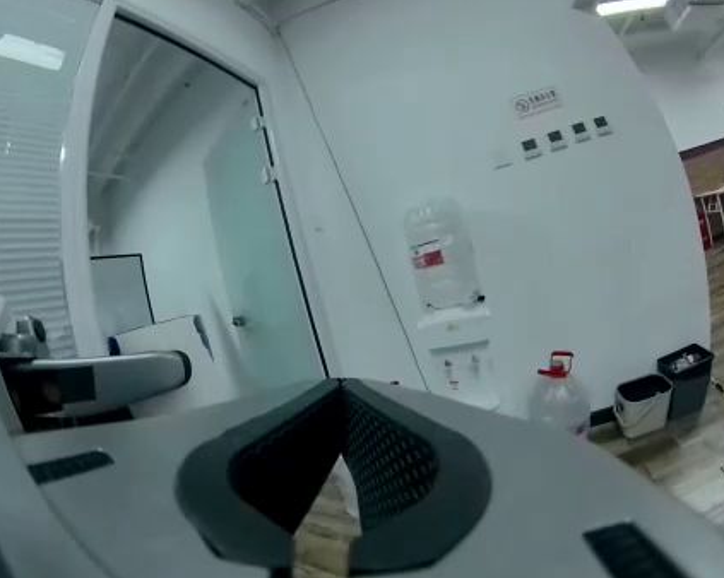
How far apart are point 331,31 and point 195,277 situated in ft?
6.815

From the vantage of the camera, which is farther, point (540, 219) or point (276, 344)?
point (276, 344)

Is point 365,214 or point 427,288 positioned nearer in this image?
point 427,288

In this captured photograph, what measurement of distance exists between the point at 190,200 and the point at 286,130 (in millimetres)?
1123

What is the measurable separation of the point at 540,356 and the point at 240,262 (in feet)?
5.686

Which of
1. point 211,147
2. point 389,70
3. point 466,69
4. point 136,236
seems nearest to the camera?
point 466,69

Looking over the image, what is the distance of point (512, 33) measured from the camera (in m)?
0.831

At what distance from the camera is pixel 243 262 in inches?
58.72

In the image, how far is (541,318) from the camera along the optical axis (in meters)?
1.095

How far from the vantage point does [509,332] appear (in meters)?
1.161

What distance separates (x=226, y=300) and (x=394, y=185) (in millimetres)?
1410

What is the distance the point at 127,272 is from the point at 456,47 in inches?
99.33

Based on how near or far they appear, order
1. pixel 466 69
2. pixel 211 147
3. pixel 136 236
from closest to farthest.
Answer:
1. pixel 466 69
2. pixel 211 147
3. pixel 136 236

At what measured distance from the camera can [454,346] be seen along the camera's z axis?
3.327 ft

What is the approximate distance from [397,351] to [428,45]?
1661 mm

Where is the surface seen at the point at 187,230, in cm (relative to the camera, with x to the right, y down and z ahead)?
(-144.3, -44.8, 183.5)

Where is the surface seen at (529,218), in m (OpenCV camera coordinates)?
(0.767, -0.298, 1.036)

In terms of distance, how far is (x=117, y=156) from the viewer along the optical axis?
2037mm

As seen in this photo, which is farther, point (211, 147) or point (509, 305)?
point (211, 147)

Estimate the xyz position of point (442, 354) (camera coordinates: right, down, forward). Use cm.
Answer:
(32.5, 27.1, 103.9)

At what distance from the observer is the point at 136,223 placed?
2196 mm

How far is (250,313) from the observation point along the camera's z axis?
156.0cm

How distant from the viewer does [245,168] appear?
1293 mm
